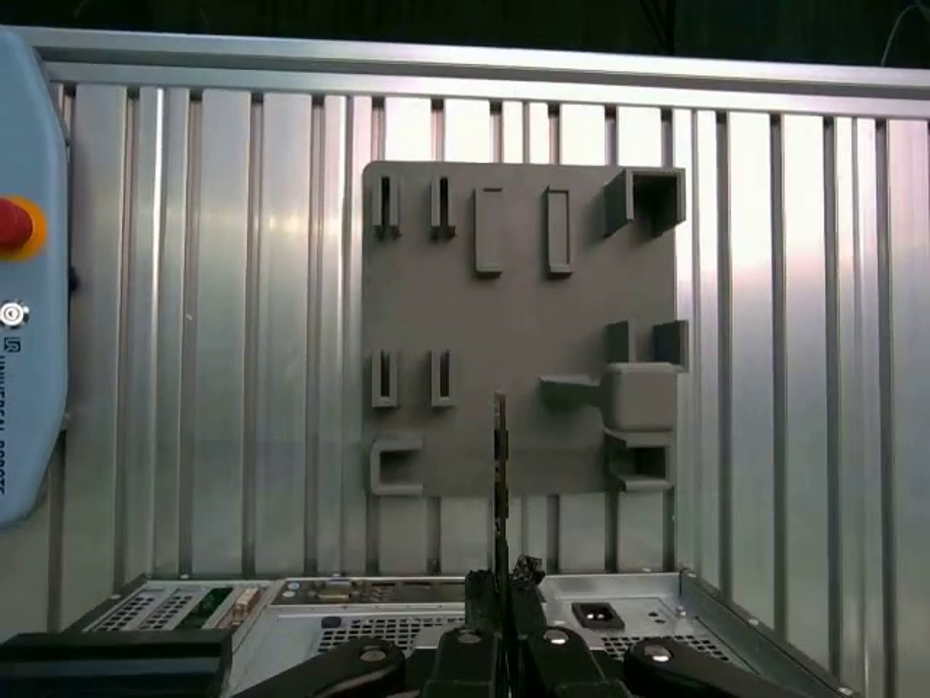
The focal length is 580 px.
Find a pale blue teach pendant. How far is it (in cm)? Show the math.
Pixel: (29, 291)
Edge pixels: (34, 53), (34, 505)
Size in pixels = 505 − 53 = 452 px
Physical size ≈ 26.6 cm
Distance = focal length × physical size ÷ size in pixels = 580 × 26.6 ÷ 452 = 34.1 cm
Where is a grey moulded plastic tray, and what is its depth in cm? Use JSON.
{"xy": [523, 311], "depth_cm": 37.6}
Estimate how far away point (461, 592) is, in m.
0.340
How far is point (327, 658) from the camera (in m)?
0.105
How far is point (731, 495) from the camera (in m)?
0.389
